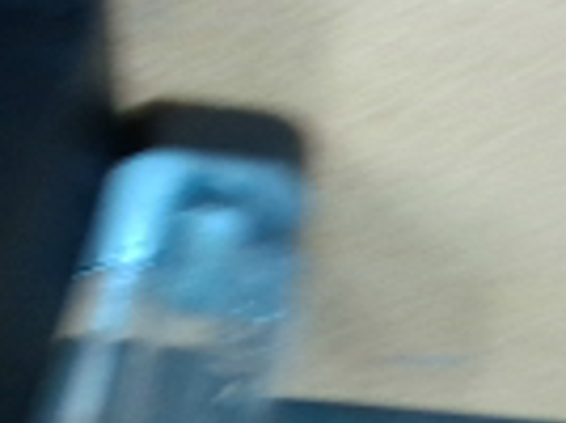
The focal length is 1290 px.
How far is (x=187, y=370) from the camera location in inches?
18.86

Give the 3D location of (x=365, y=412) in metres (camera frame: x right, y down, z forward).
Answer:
(0.044, 0.107, 0.685)

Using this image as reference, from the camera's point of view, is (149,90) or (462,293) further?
(462,293)

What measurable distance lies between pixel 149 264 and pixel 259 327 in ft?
0.16

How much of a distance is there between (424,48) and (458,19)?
0.02 metres

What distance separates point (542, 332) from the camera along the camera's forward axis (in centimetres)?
62.1

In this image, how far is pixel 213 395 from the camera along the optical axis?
0.47 meters

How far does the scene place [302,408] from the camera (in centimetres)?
68.8

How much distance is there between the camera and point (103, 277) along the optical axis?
497 millimetres

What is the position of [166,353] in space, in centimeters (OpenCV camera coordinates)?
(-4.3, 5.2, 48.1)

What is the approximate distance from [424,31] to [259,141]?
8.1cm

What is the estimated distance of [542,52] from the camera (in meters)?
0.49

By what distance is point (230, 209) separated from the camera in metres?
0.52

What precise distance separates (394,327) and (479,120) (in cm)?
14.7

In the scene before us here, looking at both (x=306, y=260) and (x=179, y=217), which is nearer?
(x=179, y=217)

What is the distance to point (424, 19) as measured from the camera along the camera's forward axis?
487 millimetres

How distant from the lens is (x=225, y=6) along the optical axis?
49.5 cm

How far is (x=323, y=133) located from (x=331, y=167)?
0.02 m

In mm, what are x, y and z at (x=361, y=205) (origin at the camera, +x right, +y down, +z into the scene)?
(34, -3, 569)
